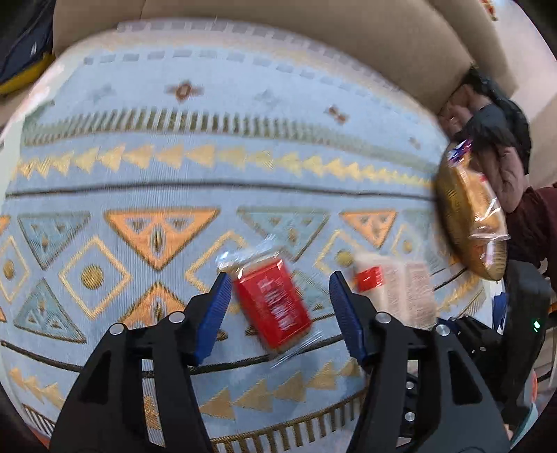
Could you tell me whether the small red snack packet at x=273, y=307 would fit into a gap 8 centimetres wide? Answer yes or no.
Yes.

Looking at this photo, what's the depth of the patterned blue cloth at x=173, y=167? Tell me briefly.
Depth: 14.9 centimetres.

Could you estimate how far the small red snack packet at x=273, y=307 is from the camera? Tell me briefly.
Looks like 13.1 centimetres.

